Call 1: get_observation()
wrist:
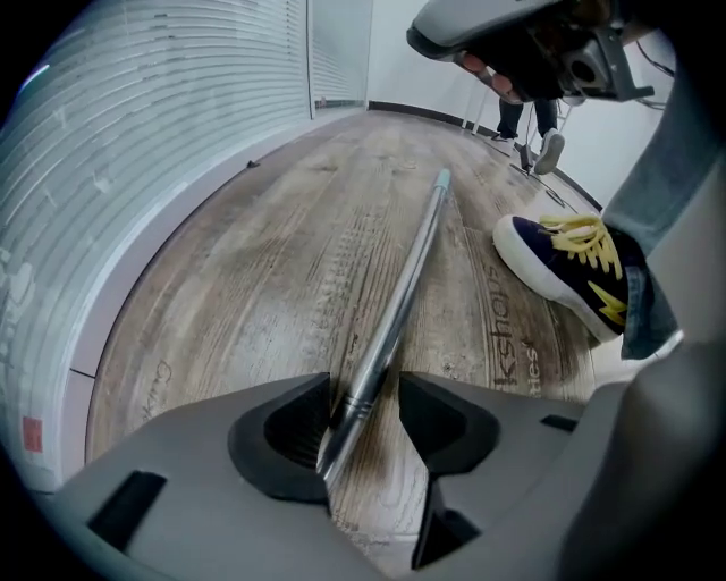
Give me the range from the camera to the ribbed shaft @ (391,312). 14.1 cm
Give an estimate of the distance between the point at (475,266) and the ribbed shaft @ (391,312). 12.6 cm
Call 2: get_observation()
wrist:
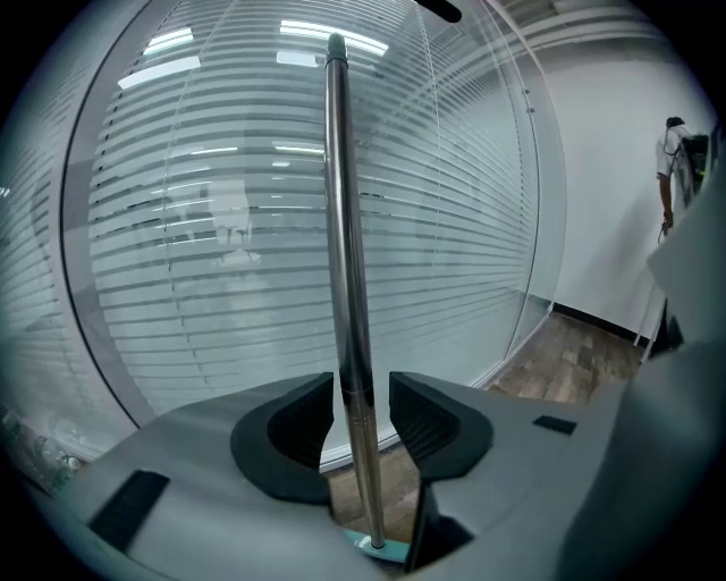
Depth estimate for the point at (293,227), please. 19.8 cm
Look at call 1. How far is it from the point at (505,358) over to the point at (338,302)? 16.4 cm
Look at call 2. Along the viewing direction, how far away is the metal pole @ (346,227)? 7.9 cm
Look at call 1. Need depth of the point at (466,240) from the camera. 20.4 cm
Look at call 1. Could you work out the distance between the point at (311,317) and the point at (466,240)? 21.2 cm
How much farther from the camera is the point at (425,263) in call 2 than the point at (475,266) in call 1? 12.1 cm
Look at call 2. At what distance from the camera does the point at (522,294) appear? 55.1 cm
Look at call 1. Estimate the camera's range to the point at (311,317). 13.7 cm
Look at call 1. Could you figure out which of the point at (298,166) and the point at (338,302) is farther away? the point at (298,166)
